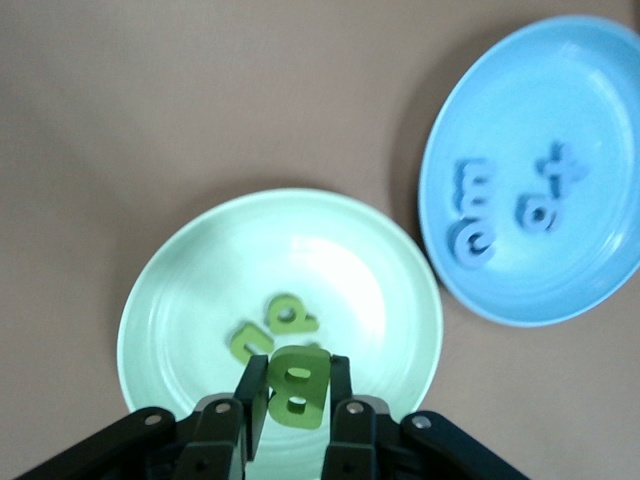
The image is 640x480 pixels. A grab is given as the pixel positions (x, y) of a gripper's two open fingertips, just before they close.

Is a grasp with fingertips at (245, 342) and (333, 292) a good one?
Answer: No

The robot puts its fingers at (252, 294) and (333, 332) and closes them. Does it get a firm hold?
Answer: Yes

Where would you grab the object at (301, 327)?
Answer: [[288, 282], [298, 344]]

